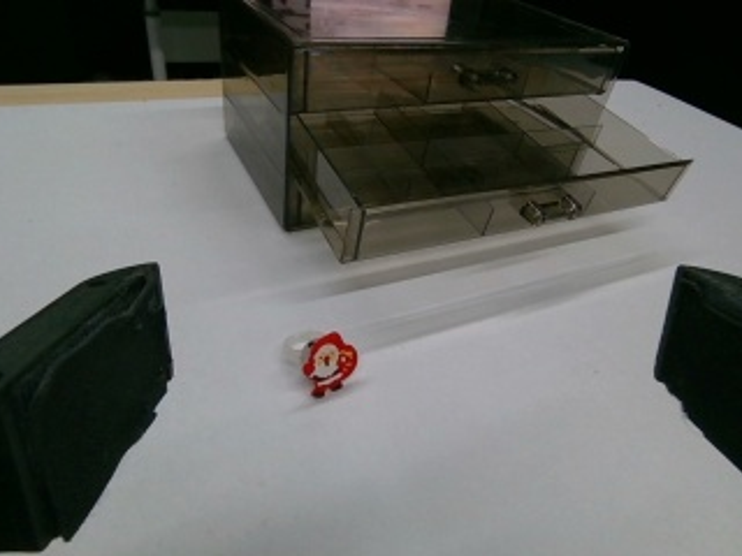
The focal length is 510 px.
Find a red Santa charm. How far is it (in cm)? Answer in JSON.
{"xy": [330, 362], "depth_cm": 20.2}
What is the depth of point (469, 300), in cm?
26.7
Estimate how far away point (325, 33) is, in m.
0.242
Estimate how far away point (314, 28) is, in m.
0.248
